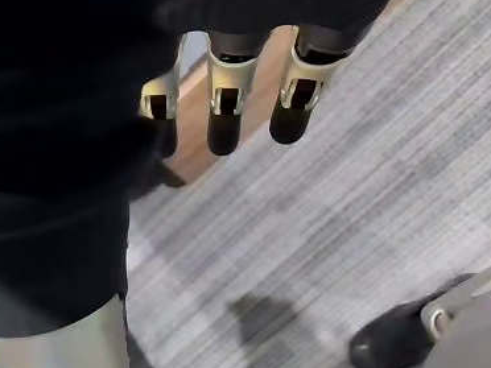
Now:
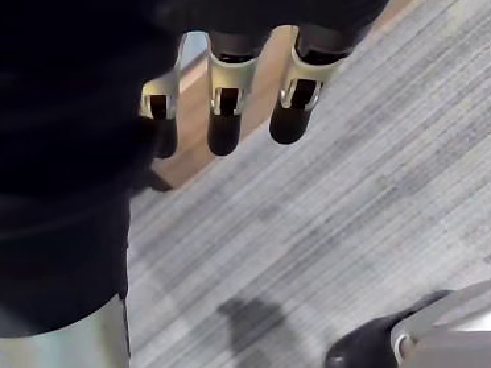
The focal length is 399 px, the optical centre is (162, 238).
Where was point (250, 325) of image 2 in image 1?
[271, 316]
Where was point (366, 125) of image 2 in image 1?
[381, 111]
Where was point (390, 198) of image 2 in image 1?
[408, 183]
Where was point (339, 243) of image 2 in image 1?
[359, 230]
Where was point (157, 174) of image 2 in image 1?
[170, 170]
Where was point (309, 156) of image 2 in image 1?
[323, 145]
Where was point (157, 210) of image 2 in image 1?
[172, 206]
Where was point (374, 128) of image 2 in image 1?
[389, 113]
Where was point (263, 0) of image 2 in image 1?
on the gripper
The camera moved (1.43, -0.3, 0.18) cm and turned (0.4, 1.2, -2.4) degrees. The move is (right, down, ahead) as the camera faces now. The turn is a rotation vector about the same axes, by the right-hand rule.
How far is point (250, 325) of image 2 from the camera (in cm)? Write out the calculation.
Match in image 1: (271, 316)
Lens distortion: small
With the camera's turn undone = (271, 316) rotated by (-0.4, -1.2, 2.4) degrees = (259, 323)
Disparity in x = 259 - 250 = 9 px, too small to triangulate
Estimated depth ~ 61.6 cm
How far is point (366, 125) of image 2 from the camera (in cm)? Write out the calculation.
Match in image 1: (381, 111)
Lens distortion: small
With the camera's turn undone = (381, 111) rotated by (-0.4, -1.2, 2.4) degrees = (375, 124)
Disparity in x = 375 - 366 = 9 px, too small to triangulate
Estimated depth ~ 61.0 cm
